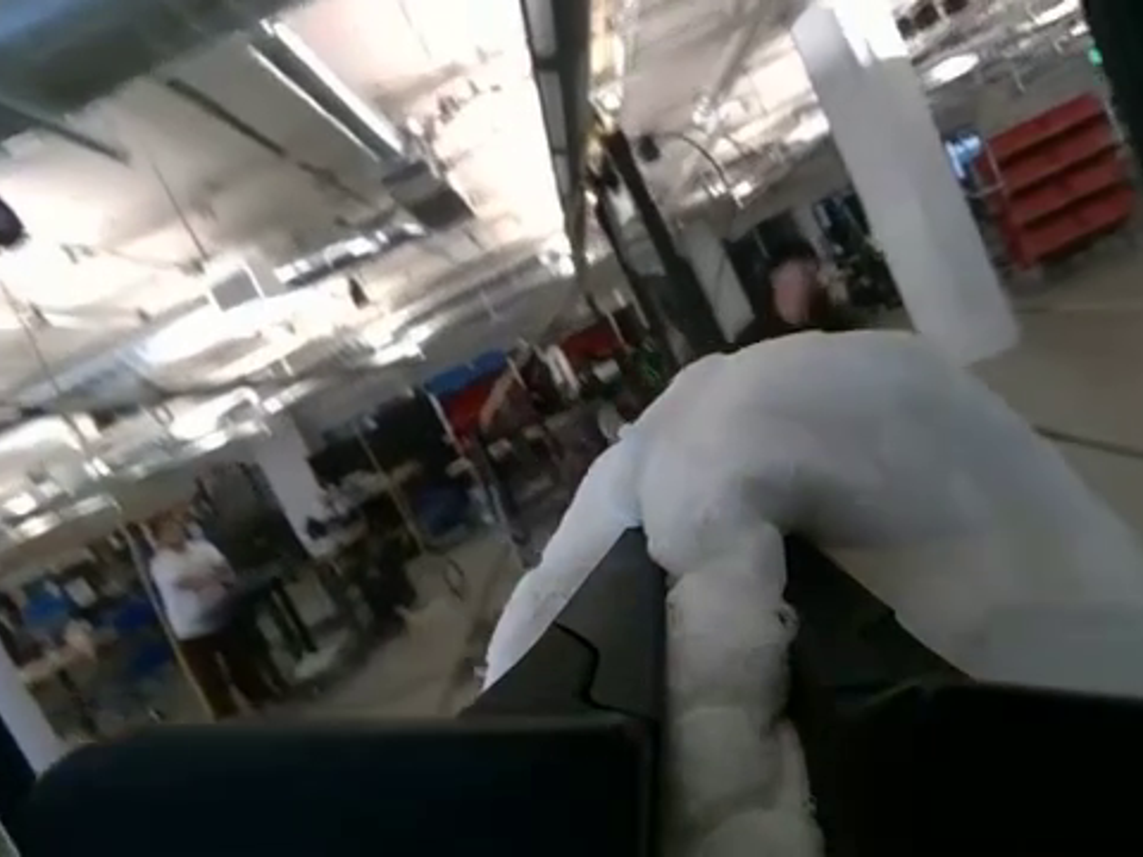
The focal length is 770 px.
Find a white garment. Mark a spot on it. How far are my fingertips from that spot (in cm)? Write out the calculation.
Where the fingertips would meet: at (684, 570), depth ≈ 11.0 cm
White garment: at (191, 605), depth ≈ 487.7 cm
Forward = object depth − fingertip depth = 487.7 − 11.0 = 476.7 cm
Right of the fingertips ≈ -269.3 cm
Down from the fingertips ≈ 106.8 cm
Straight-line distance = √(forward² + right² + down²) = √(476.7² + (-269.3)² + 106.8²) = 557.8 cm
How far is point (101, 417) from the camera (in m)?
5.148
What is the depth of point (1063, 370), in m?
4.278
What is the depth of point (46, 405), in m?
4.893
